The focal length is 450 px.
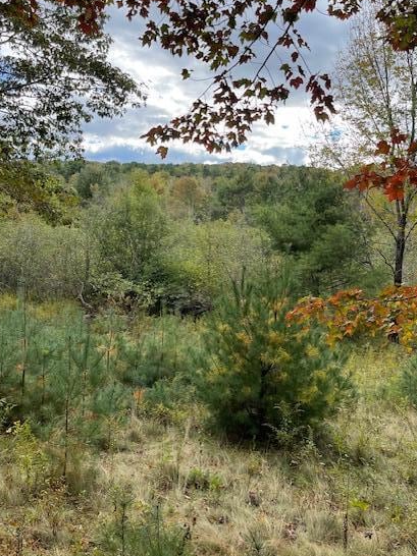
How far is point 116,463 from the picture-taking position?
13.7 feet

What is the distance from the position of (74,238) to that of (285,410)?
55.0ft

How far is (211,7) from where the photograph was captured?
2841 mm

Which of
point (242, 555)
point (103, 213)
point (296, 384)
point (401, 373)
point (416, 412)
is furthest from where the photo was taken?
point (103, 213)

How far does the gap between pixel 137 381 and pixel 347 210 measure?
9.52 meters

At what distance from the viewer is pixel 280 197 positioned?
1567cm

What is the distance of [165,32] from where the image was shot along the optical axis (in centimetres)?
288

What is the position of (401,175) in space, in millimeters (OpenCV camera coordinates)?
(1028, -547, 2364)

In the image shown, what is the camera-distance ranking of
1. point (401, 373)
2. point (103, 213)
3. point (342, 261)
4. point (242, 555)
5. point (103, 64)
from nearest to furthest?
point (242, 555) → point (401, 373) → point (103, 64) → point (342, 261) → point (103, 213)

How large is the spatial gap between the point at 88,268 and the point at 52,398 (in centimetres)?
1525

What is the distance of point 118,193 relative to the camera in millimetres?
21167

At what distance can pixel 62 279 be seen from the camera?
19489mm

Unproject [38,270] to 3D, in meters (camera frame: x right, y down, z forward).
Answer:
(-7.35, -0.34, 19.40)

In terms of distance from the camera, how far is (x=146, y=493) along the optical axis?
361cm

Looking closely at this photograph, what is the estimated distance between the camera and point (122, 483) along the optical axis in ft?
12.2

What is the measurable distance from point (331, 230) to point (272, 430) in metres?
9.06

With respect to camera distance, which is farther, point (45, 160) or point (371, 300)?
point (45, 160)

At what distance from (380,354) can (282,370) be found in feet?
17.9

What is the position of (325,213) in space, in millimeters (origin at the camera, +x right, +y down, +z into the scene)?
(3574, -1978, 13564)

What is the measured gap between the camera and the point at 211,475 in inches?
161

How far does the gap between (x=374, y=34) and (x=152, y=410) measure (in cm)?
1059

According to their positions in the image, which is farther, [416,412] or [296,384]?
[416,412]

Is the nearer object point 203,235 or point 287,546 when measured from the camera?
point 287,546
